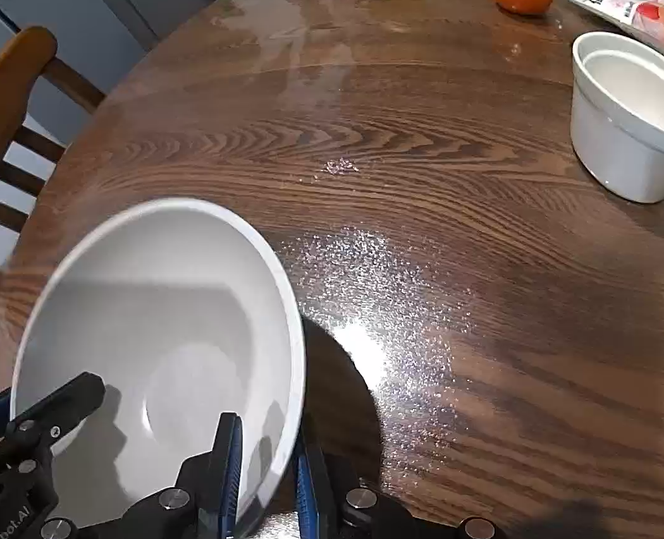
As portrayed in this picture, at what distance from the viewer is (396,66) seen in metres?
0.26

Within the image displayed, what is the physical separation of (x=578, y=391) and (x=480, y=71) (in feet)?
0.70

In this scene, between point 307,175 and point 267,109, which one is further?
point 267,109

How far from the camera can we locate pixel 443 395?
15.3 cm

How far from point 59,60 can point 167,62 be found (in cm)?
23.7

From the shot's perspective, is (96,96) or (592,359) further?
(96,96)

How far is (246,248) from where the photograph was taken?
136mm

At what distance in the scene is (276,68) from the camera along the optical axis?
294mm

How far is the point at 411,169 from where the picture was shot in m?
0.21

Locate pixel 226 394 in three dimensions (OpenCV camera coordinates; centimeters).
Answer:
(-4.6, 5.5, 16.2)

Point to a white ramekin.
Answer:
(639,116)

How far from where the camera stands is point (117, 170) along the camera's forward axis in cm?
29.2

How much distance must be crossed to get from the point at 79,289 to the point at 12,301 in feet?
0.64

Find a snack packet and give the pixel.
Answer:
(661, 27)

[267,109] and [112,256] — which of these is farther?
[267,109]

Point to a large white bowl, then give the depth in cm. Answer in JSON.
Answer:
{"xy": [168, 333], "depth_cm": 17.1}

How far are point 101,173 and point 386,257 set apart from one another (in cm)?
26.6

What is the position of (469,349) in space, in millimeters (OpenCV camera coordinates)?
(60, 33, 159)

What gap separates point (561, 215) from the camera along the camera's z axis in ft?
0.58

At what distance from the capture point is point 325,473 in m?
0.09
